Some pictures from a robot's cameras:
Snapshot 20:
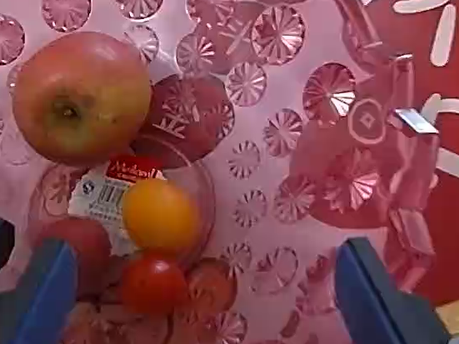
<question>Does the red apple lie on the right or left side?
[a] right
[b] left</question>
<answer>b</answer>
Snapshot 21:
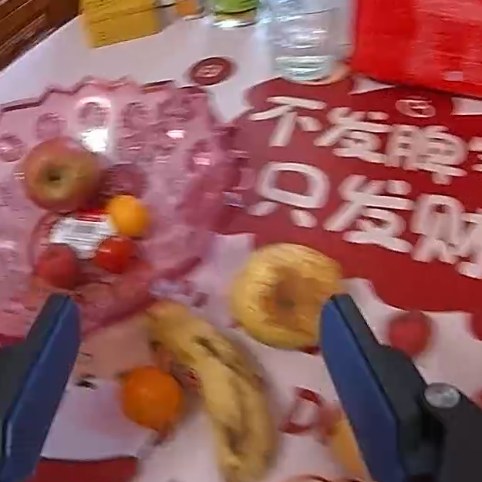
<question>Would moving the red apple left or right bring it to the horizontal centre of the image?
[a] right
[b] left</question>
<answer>a</answer>
